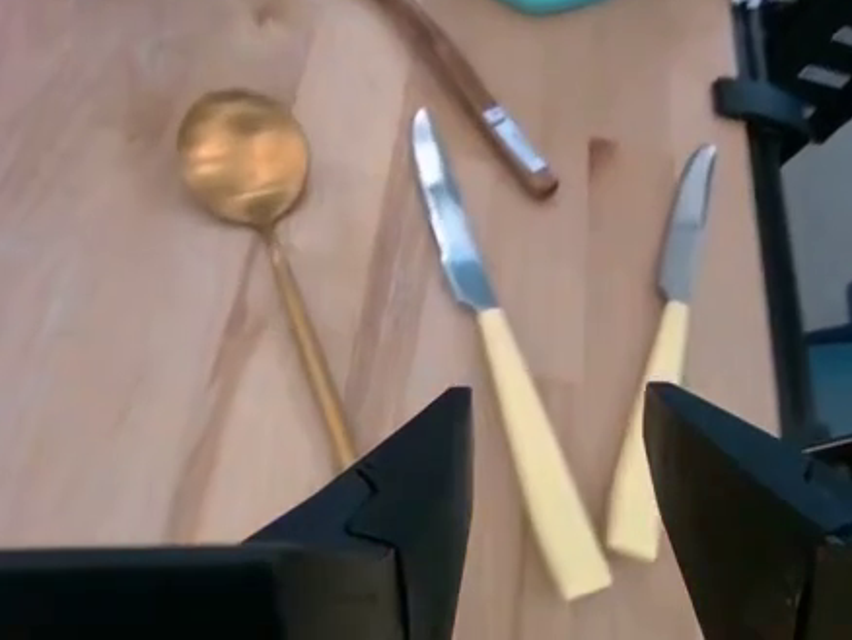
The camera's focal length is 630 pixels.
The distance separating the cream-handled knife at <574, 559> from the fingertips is twelve centimetres.
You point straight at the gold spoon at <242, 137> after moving eleven centimetres to the left and three centimetres up.
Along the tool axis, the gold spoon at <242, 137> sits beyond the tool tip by fifteen centimetres.
